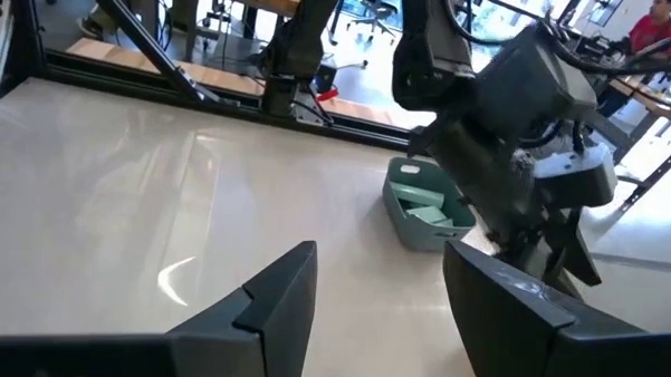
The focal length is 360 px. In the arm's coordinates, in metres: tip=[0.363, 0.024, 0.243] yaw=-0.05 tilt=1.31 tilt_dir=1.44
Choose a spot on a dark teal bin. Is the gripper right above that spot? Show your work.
Dark teal bin: pixel (408, 224)
Where the gripper would land: below the picture
Offset right in the picture ≈ 0.128 m
Offset up in the picture ≈ 0.293 m
Picture right, in the arm's axes = (cos(yaw), sin(yaw)) = (cos(-0.05), sin(-0.05)) = (0.999, -0.050)
Picture up, in the arm's axes = (-sin(yaw), cos(yaw)) = (0.050, 0.999)
Move = offset right × picture right + offset up × picture up = 0.128 × (0.999, -0.050) + 0.293 × (0.050, 0.999) = (0.143, 0.286) m
Goal = tip + move = (0.363, 0.024) + (0.143, 0.286) = (0.506, 0.310) m
Distance to move = √(0.143² + 0.286²) = 0.320 m
Lined up (within 0.02 m)? 0.320 ≥ 0.02, so no
